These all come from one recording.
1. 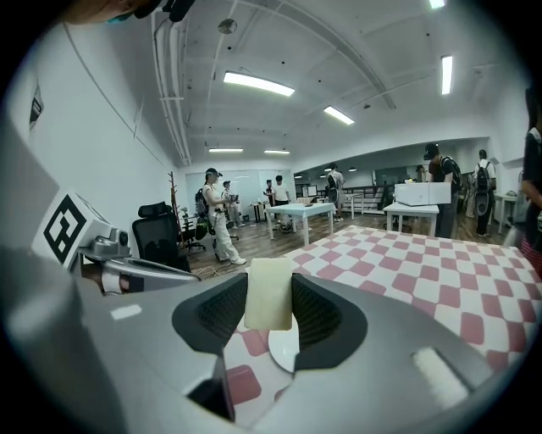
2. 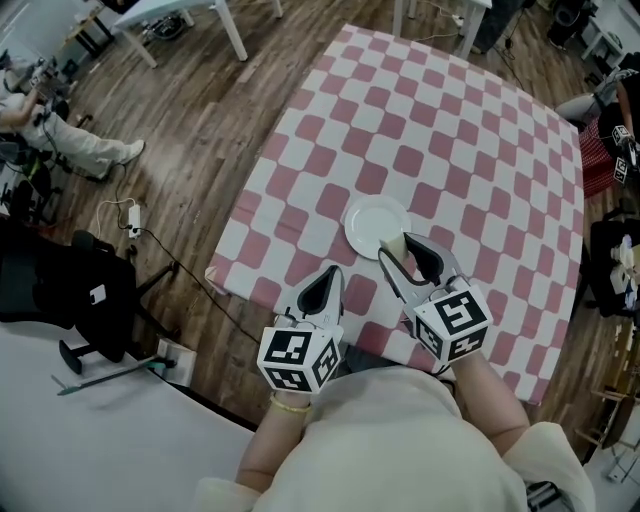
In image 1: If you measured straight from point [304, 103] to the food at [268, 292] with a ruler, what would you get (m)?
4.42 meters
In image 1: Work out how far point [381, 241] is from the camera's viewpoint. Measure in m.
0.49 meters
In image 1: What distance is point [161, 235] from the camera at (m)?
1.14 meters
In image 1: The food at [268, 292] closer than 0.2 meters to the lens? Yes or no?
yes
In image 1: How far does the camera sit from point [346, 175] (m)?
4.87 meters
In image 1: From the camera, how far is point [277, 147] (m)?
5.66 meters
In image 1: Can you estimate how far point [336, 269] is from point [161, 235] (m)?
1.60 meters
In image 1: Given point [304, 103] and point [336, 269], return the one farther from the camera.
point [304, 103]
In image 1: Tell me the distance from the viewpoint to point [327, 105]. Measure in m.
2.96 meters
